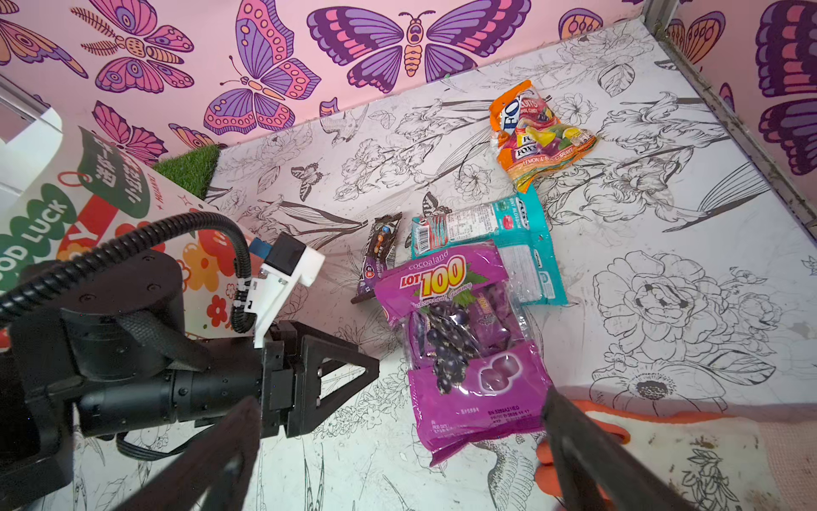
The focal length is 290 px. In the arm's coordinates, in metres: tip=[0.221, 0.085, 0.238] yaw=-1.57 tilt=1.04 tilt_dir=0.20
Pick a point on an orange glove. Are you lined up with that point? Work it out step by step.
Orange glove: at (662, 425)
Spot straight below the gripper: (473, 428)
Error right in the image ≈ 0.143 m
Error up in the image ≈ 0.002 m
Image right, in the arm's axes = (cos(yaw), sin(yaw)) = (cos(-1.57), sin(-1.57)) = (0.001, -1.000)
Image up, in the arm's axes = (-sin(yaw), cos(yaw)) = (1.000, 0.001)
Move = error right × image right + error up × image up = 0.143 × (0.001, -1.000) + 0.002 × (1.000, 0.001) = (0.002, -0.143) m
Target = tip + move = (0.221, 0.085) + (0.002, -0.143) = (0.223, -0.058) m
Length of the move = √(0.002² + (-0.143)²) = 0.143 m
Lined up (within 0.02 m)? 0.143 ≥ 0.02, so no
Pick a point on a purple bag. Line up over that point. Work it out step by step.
Purple bag: at (464, 354)
Spot straight below the gripper: (473, 428)
Error right in the image ≈ 0.002 m
Error up in the image ≈ 0.052 m
Image right, in the arm's axes = (cos(yaw), sin(yaw)) = (cos(-1.57), sin(-1.57)) = (0.001, -1.000)
Image up, in the arm's axes = (-sin(yaw), cos(yaw)) = (1.000, 0.001)
Move = error right × image right + error up × image up = 0.002 × (0.001, -1.000) + 0.052 × (1.000, 0.001) = (0.052, -0.002) m
Target = tip + move = (0.221, 0.085) + (0.052, -0.002) = (0.273, 0.083) m
Length of the move = √(0.052² + (-0.002)²) = 0.052 m
Already lined up (within 0.02 m)? 0.052 ≥ 0.02, so no
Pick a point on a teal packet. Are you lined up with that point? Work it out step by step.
Teal packet: at (526, 248)
Spot straight below the gripper: (473, 428)
Error right in the image ≈ 0.075 m
Error up in the image ≈ 0.163 m
Image right, in the arm's axes = (cos(yaw), sin(yaw)) = (cos(-1.57), sin(-1.57)) = (0.001, -1.000)
Image up, in the arm's axes = (-sin(yaw), cos(yaw)) = (1.000, 0.001)
Move = error right × image right + error up × image up = 0.075 × (0.001, -1.000) + 0.163 × (1.000, 0.001) = (0.163, -0.075) m
Target = tip + move = (0.221, 0.085) + (0.163, -0.075) = (0.384, 0.010) m
Length of the move = √(0.163² + (-0.075)²) = 0.179 m
Lined up (within 0.02 m)? 0.179 ≥ 0.02, so no
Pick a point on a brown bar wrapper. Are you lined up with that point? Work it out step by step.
Brown bar wrapper: at (380, 257)
Spot straight below the gripper: (473, 428)
Error right in the image ≈ -0.102 m
Error up in the image ≈ 0.186 m
Image right, in the arm's axes = (cos(yaw), sin(yaw)) = (cos(-1.57), sin(-1.57)) = (0.001, -1.000)
Image up, in the arm's axes = (-sin(yaw), cos(yaw)) = (1.000, 0.001)
Move = error right × image right + error up × image up = -0.102 × (0.001, -1.000) + 0.186 × (1.000, 0.001) = (0.186, 0.102) m
Target = tip + move = (0.221, 0.085) + (0.186, 0.102) = (0.407, 0.187) m
Length of the move = √(0.186² + 0.102²) = 0.212 m
Lined up (within 0.02 m)? 0.212 ≥ 0.02, so no
